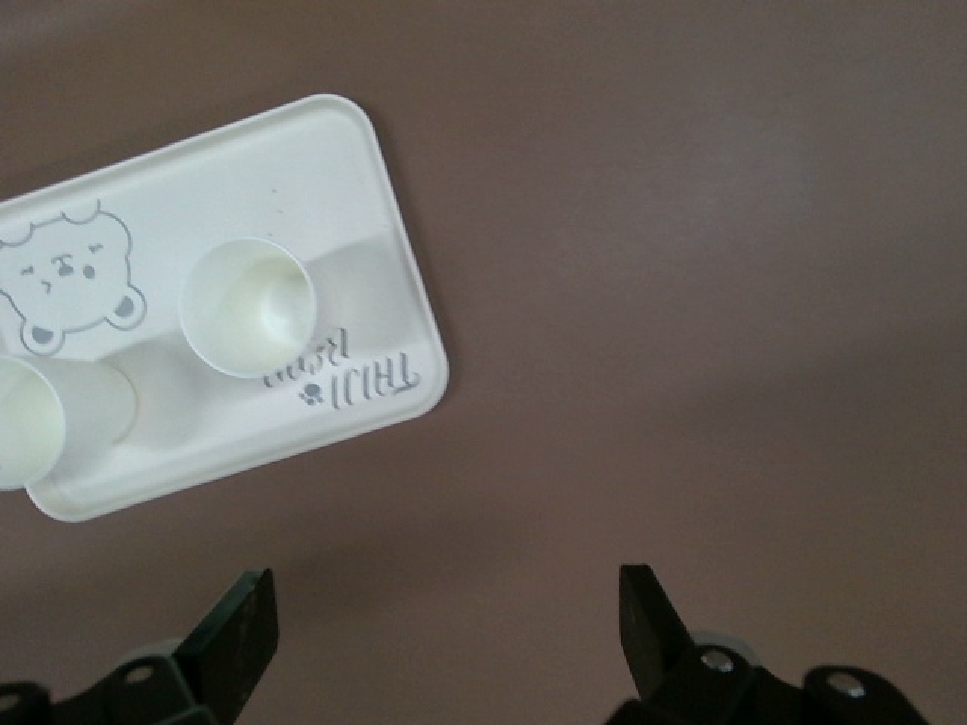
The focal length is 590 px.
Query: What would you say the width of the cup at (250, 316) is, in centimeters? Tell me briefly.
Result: To grasp the cup at (250, 316), the gripper must open about 8.3 centimetres.
